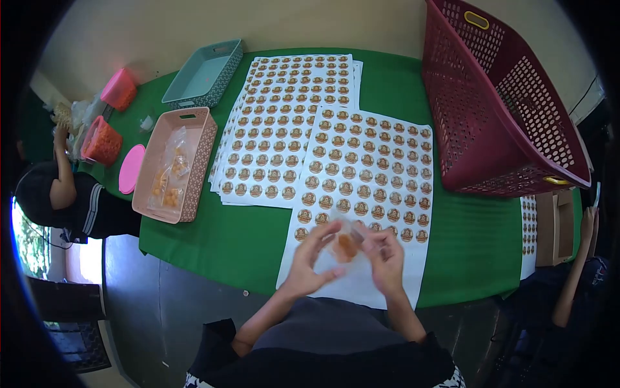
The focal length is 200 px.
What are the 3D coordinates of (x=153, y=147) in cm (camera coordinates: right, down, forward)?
(-50.8, -12.8, 46.0)

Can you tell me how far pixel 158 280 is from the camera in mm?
1112

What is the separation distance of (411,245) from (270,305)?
31.8cm

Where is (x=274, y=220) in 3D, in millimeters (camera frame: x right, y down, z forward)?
(-90, 72, 434)

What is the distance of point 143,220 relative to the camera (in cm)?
44.6

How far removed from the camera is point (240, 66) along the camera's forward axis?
59.3 cm

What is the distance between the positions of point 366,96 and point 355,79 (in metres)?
0.07

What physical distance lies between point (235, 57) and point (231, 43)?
0.10 metres

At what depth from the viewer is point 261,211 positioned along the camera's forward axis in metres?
0.44

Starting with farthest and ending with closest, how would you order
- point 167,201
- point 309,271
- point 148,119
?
point 148,119, point 167,201, point 309,271

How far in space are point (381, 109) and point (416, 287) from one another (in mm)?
468

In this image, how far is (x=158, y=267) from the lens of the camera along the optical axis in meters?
1.15

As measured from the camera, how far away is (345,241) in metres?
0.32

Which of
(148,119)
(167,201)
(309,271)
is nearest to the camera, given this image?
(309,271)

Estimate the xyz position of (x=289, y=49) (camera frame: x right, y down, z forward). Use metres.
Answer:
(-0.095, -0.514, 0.605)

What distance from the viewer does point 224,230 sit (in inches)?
17.06

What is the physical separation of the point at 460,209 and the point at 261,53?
81.8 centimetres

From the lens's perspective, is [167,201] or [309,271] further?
[167,201]

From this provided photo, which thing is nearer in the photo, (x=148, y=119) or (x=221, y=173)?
(x=221, y=173)

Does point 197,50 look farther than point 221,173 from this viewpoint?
Yes

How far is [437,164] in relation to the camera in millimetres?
436

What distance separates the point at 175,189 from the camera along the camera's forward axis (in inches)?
17.74

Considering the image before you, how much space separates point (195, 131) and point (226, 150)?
0.465ft
